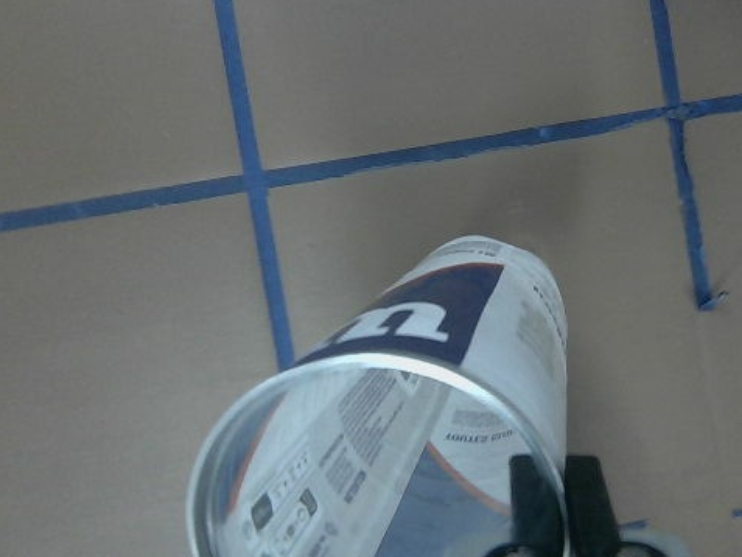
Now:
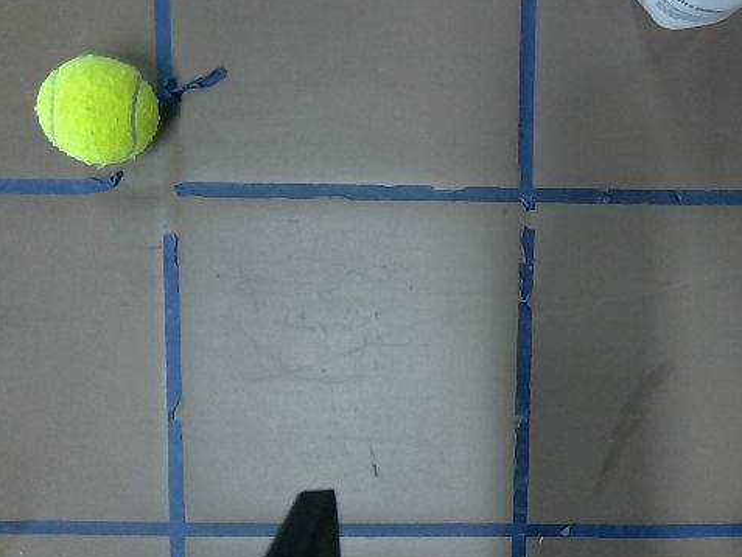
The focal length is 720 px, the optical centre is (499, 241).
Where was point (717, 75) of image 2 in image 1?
hidden
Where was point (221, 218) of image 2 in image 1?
out of view
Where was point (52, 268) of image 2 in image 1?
out of view
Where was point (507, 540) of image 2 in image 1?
out of view
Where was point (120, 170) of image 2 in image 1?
out of view
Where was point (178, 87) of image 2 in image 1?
out of view
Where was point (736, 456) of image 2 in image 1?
out of view
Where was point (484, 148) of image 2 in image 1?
hidden
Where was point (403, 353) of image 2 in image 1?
out of view
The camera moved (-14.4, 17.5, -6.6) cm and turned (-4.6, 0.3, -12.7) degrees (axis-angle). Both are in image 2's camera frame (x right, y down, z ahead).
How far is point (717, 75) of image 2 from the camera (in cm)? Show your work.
Match in image 1: hidden, so can't triangulate
Estimated depth: about 48.4 cm
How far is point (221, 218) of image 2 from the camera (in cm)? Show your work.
Match in image 1: out of view, so can't triangulate
Estimated depth: about 48.4 cm
